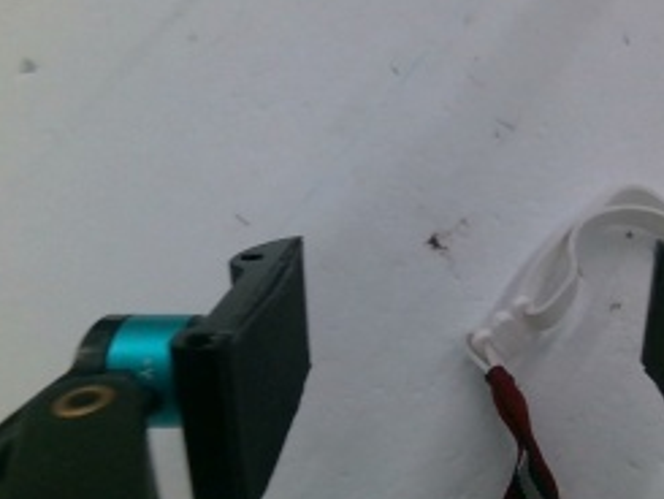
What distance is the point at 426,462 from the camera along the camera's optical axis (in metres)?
0.146

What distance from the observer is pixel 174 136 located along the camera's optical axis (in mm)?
197

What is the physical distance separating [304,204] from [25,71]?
11.6 cm

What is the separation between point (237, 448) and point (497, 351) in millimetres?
89

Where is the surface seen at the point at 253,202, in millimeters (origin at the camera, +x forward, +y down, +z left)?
(182, -14, 23)

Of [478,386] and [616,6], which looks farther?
[616,6]

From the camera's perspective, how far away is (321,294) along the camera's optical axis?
167mm

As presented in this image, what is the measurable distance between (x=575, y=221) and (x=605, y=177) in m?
0.019

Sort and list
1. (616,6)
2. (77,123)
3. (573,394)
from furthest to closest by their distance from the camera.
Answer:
1. (77,123)
2. (616,6)
3. (573,394)

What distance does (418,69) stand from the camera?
0.183 meters

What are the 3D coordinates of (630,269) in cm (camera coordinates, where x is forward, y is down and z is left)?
(14.8, 0.5, -8.0)

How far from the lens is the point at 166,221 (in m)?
0.187

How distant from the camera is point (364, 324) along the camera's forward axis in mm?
162

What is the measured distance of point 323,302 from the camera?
6.55 inches

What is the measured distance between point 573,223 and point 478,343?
42 millimetres

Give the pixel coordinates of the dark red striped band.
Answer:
[524,484]

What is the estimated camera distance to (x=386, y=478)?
0.147m

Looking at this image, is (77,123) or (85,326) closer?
(85,326)
